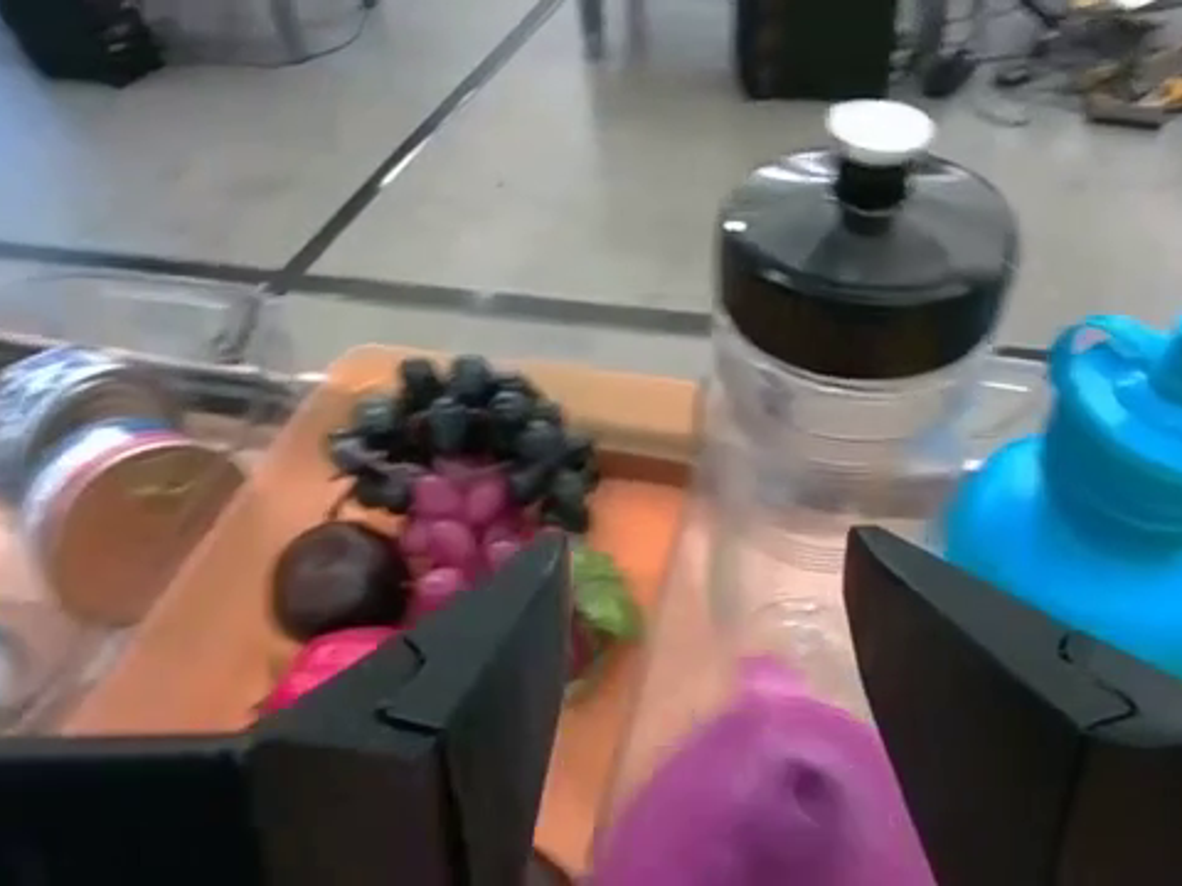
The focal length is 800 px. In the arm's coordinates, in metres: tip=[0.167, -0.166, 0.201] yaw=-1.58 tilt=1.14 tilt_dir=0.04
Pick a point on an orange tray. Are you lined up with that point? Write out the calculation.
Orange tray: at (190, 678)
Where the gripper would land if lowered vertically: (741, 790)
Offset right in the picture ~ -0.205 m
Offset up in the picture ~ 0.082 m
Picture right, in the arm's axes = (cos(yaw), sin(yaw)) = (cos(-1.58), sin(-1.58)) = (-0.009, -1.000)
Picture up, in the arm's axes = (-sin(yaw), cos(yaw)) = (1.000, -0.009)
Move = offset right * picture right + offset up * picture up = -0.205 * (-0.009, -1.000) + 0.082 * (1.000, -0.009) = (0.084, 0.204) m
Target = tip + move = (0.167, -0.166) + (0.084, 0.204) = (0.251, 0.038) m
Distance to move = sqrt(0.084**2 + 0.204**2) = 0.221 m
Lined up (within 0.02 m)? 0.221 >= 0.02, so no
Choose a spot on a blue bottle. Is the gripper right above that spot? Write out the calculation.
Blue bottle: at (1099, 515)
Where the gripper would land if lowered vertically: (741, 790)
Offset right in the picture ~ 0.087 m
Offset up in the picture ~ 0.053 m
Picture right, in the arm's axes = (cos(yaw), sin(yaw)) = (cos(-1.58), sin(-1.58)) = (-0.009, -1.000)
Picture up, in the arm's axes = (-sin(yaw), cos(yaw)) = (1.000, -0.009)
Move = offset right * picture right + offset up * picture up = 0.087 * (-0.009, -1.000) + 0.053 * (1.000, -0.009) = (0.052, -0.087) m
Target = tip + move = (0.167, -0.166) + (0.052, -0.087) = (0.219, -0.253) m
Distance to move = sqrt(0.052**2 + (-0.087)**2) = 0.101 m
Lined up (within 0.02 m)? 0.101 >= 0.02, so no
